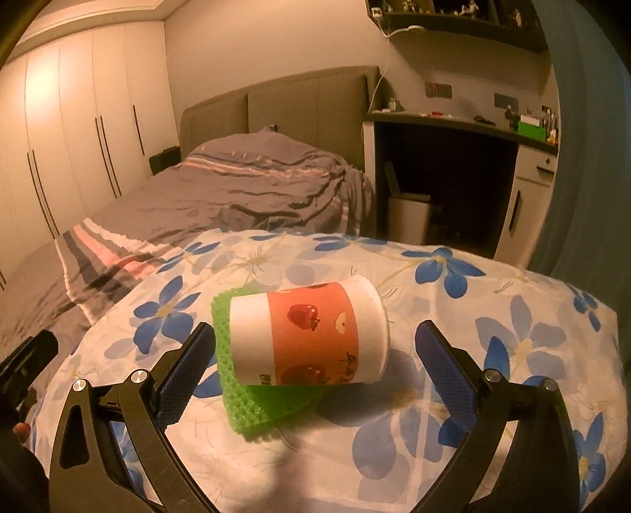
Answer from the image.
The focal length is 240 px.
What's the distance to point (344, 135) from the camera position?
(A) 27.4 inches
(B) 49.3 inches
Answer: B
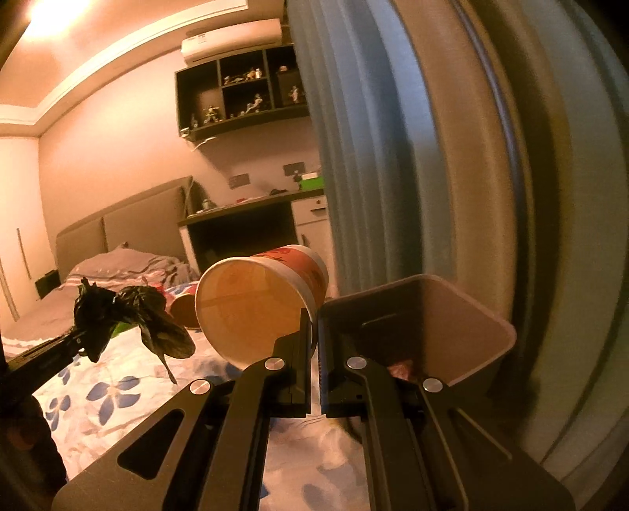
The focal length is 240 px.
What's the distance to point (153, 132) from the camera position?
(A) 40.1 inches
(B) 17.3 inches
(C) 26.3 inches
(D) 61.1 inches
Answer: D
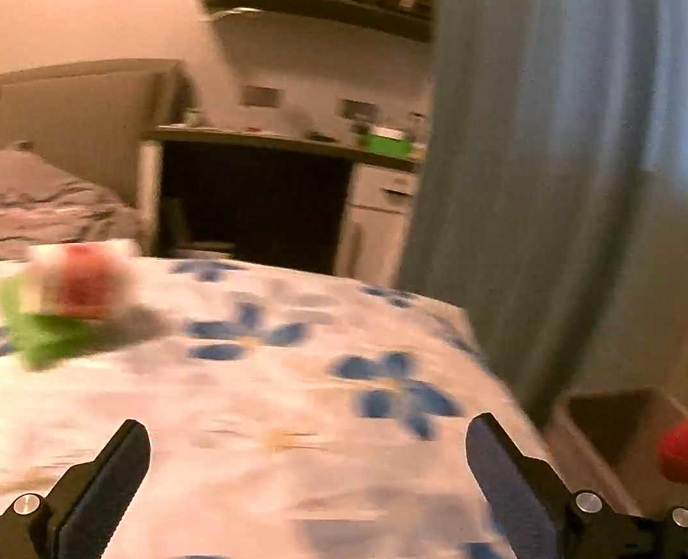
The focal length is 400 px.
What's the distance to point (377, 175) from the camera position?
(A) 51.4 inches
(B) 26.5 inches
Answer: A
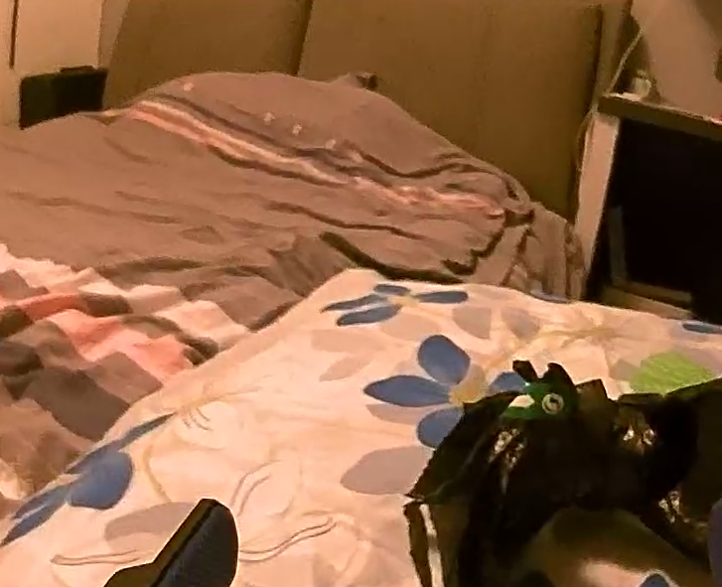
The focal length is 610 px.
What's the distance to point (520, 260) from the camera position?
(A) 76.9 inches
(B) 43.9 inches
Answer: B
